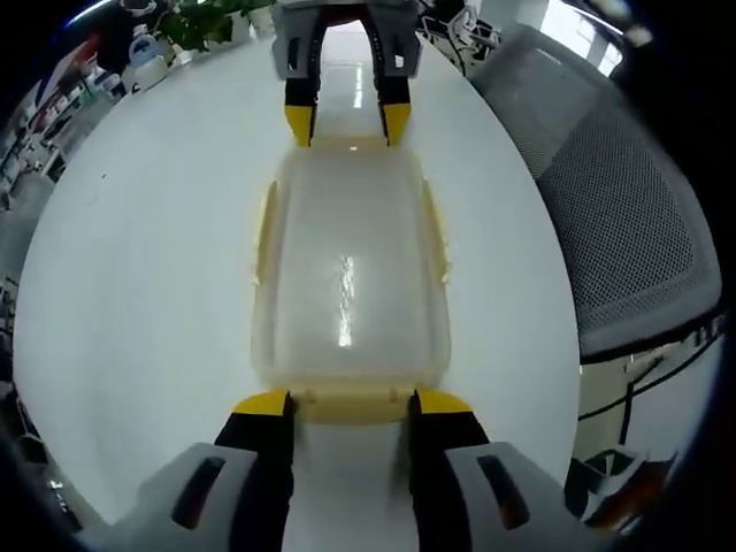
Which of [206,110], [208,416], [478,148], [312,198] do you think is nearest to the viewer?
[208,416]

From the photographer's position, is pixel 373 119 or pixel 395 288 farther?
pixel 373 119

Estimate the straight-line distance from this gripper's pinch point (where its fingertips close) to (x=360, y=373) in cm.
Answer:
0.3

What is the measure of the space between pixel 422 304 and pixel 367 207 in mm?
72

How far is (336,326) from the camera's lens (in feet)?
0.444

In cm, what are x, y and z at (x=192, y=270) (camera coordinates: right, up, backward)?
(-12.2, 0.5, -14.4)

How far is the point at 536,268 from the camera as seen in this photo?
0.154 metres

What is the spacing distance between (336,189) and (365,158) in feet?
0.143

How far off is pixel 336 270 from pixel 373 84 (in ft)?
0.861

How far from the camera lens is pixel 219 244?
152 mm

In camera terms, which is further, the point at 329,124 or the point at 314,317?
the point at 329,124

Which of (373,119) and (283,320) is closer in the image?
(283,320)

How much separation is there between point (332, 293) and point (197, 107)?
1.190 ft

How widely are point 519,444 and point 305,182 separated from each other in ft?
0.793

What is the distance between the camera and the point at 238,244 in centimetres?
15.2

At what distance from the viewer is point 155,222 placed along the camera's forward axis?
159 mm

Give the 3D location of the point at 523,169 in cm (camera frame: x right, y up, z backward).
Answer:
(16.9, 11.3, -19.5)

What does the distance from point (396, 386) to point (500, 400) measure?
7.3 cm

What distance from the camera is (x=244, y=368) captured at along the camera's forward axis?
0.125 m

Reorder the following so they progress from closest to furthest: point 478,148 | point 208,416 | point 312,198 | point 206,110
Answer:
point 208,416
point 312,198
point 478,148
point 206,110

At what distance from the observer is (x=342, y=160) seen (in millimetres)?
179

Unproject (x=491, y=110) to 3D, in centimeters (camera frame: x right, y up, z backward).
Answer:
(17.5, 22.6, -23.7)

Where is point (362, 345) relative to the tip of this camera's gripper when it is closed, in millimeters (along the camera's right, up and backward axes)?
(3, 13, -8)

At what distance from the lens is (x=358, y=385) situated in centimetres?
11.8

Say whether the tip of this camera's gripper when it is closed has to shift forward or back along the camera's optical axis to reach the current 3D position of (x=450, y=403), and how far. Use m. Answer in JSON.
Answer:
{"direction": "back", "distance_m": 0.033}

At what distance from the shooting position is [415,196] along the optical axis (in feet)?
0.548

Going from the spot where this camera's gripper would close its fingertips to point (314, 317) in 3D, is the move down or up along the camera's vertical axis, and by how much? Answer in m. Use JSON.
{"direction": "up", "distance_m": 0.028}
